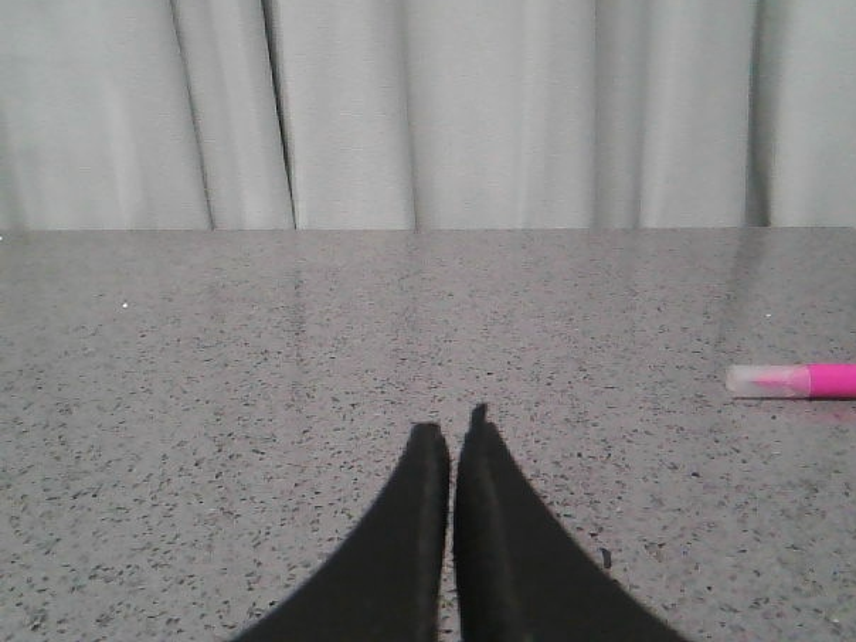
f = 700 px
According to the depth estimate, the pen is 332mm from the camera.
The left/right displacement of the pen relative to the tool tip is 172mm right.
